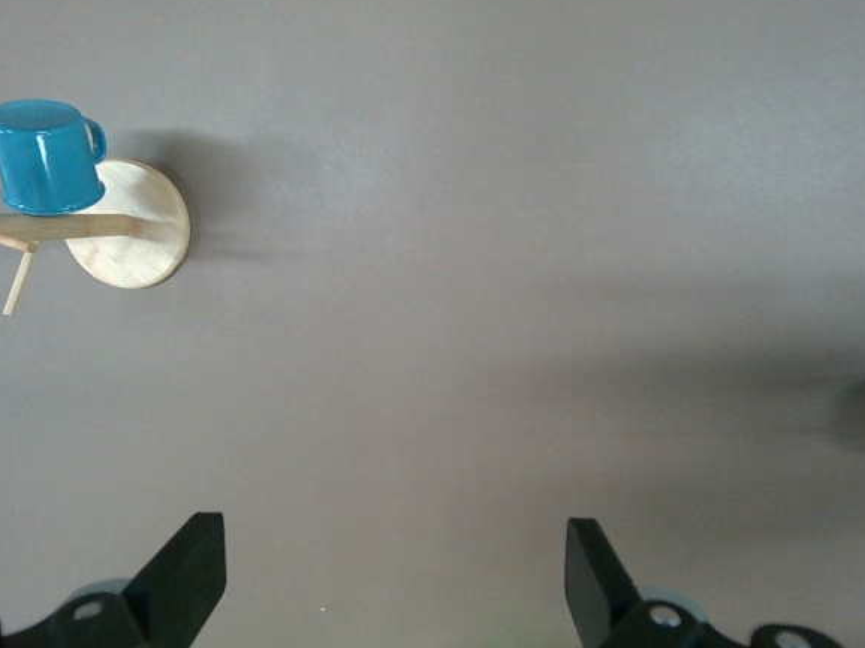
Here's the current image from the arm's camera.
### Distance, please: fingertips to the blue cup.
[A] 0.446 m
[B] 1.753 m
[C] 0.884 m
[D] 3.476 m
A

